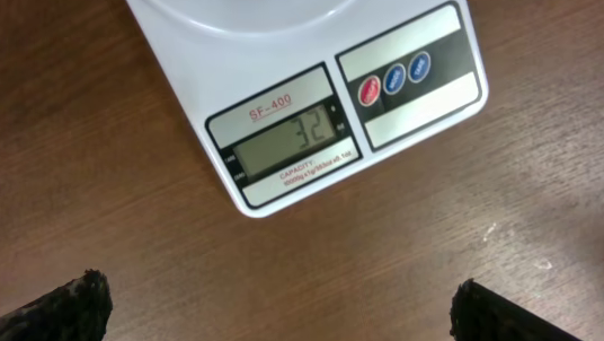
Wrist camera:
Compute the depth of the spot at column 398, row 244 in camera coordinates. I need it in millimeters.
around 228 mm
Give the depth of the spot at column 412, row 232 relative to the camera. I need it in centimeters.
around 22.8 cm
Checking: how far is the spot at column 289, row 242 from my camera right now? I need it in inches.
around 8.6 in
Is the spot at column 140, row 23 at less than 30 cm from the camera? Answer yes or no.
yes
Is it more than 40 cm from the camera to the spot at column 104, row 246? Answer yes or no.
no
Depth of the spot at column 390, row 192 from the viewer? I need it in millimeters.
around 222 mm
